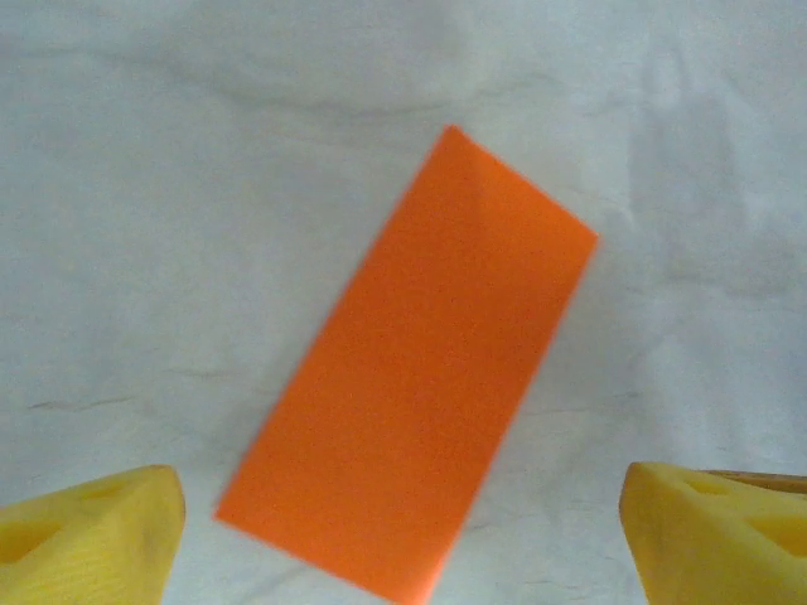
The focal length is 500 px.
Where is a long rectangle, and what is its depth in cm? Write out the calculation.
Position in the image: (416, 366)
Opposite edges: (317, 565), (506, 166)
Span in pixels = sqrt((506 - 317)**2 + (565 - 166)**2) = 441 px
Physical span ~ 20.2 cm
Depth = focal length * physical span / span in pixels = 500 * 20.2 / 441 = 22.9 cm
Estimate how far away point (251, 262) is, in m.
0.189
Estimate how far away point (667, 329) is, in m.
0.308
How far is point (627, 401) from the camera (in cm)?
28.6
